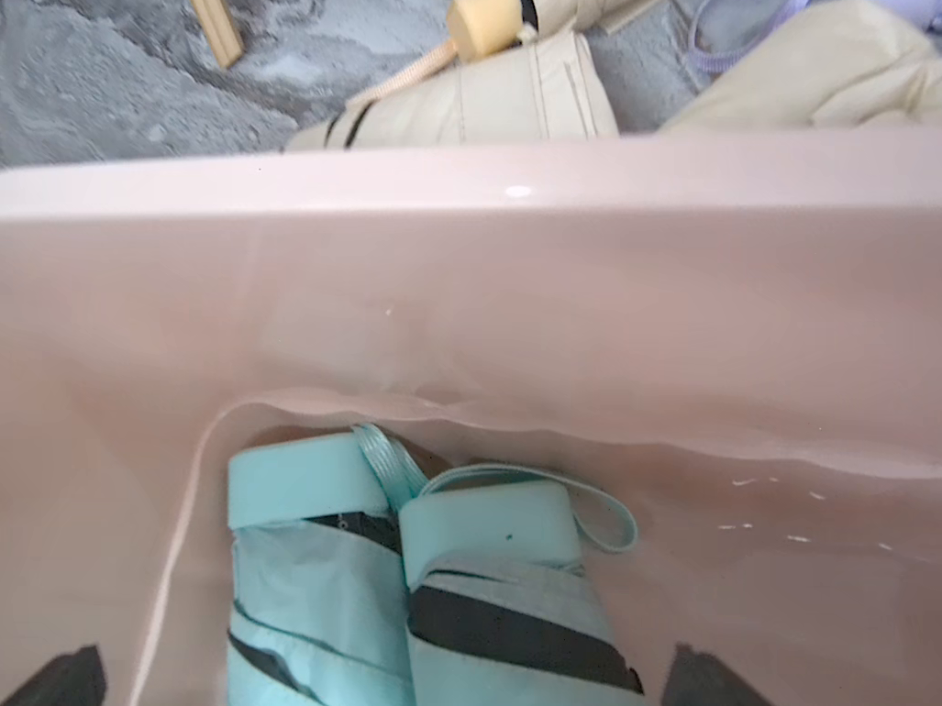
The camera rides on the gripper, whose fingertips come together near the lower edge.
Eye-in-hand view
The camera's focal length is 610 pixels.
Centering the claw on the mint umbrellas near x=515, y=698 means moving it 3.0cm to the right and 5.5cm down.
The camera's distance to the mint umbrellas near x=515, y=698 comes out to 15.2cm.
